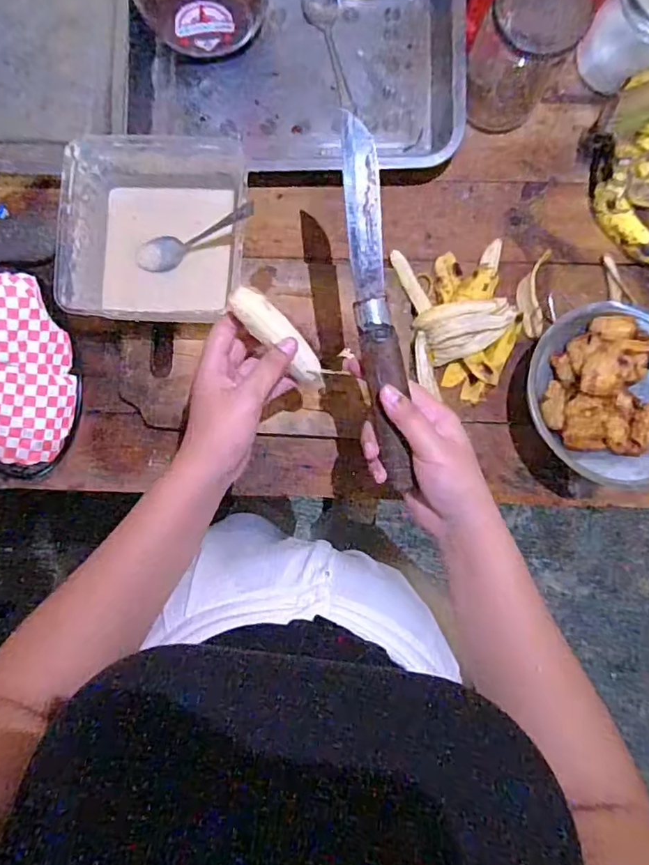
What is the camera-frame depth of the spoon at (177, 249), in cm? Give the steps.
Opposite edges: (137, 258), (252, 213)
Physical size across the view ≈ 12.4 cm
Size in the image = √((252 - 137)² + (258 - 213)²) = 123 px
Focal length ≈ 540 px
Distance from the camera = focal length · physical size / size in the image = 540 · 12.4 / 123 = 54.4 cm
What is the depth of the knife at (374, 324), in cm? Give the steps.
Opposite edges: (349, 111), (401, 493)
Physical size across the view ≈ 27.9 cm
Size in the image = √((401 - 349)² + (493 - 111)²) = 386 px
Distance from the camera = focal length · physical size / size in the image = 540 · 27.9 / 386 = 39.0 cm
